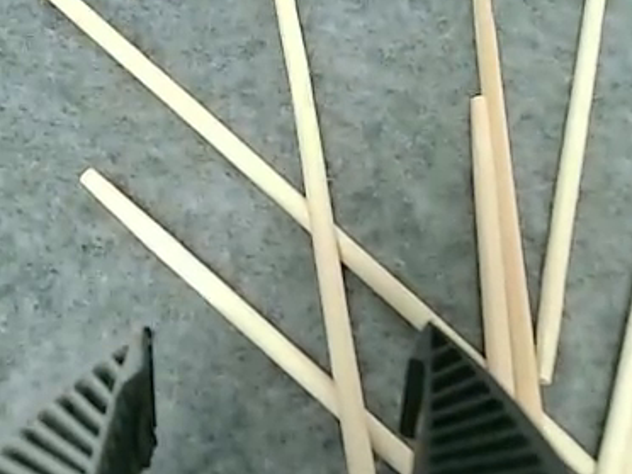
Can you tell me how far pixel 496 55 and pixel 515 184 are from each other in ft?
0.14

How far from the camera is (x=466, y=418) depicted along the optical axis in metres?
0.11

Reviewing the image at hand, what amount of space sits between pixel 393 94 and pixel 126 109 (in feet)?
0.24

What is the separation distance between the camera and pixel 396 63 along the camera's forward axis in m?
0.22

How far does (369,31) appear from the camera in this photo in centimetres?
22.7

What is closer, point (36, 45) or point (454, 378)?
point (454, 378)

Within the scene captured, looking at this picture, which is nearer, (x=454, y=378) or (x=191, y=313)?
(x=454, y=378)

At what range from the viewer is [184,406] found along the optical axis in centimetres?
16.6

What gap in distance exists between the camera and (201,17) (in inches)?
8.42

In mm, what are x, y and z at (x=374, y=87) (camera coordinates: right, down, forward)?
(16, -42, 219)

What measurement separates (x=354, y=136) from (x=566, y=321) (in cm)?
7.3

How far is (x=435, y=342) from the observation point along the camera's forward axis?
0.12 metres

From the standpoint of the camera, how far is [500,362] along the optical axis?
191mm

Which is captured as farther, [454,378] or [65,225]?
[65,225]

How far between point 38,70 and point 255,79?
5.7cm

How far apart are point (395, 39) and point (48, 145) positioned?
104mm

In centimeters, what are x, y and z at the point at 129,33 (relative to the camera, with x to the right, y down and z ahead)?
(-5.0, -5.5, 20.6)

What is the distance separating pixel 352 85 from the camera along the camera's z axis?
0.22 meters

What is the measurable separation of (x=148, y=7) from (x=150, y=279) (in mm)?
81

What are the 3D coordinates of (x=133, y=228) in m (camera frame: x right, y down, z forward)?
(-0.044, -0.002, 0.180)

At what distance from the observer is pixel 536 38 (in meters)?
0.24
